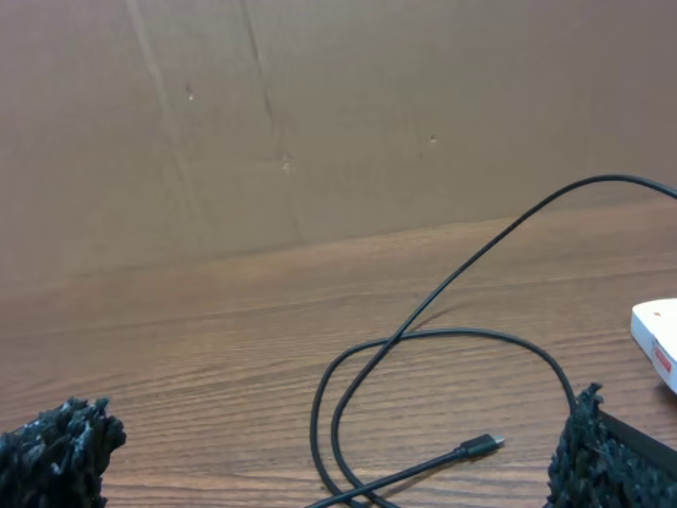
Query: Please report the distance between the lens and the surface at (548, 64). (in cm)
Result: 52.2 cm.
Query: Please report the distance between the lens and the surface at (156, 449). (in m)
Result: 0.359 m.
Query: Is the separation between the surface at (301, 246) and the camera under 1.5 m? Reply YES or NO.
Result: YES.
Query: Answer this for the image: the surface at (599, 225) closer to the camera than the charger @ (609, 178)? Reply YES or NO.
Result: NO.
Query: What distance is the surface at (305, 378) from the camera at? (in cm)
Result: 39.7 cm.
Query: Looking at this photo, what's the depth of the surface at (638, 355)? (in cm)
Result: 34.4 cm.
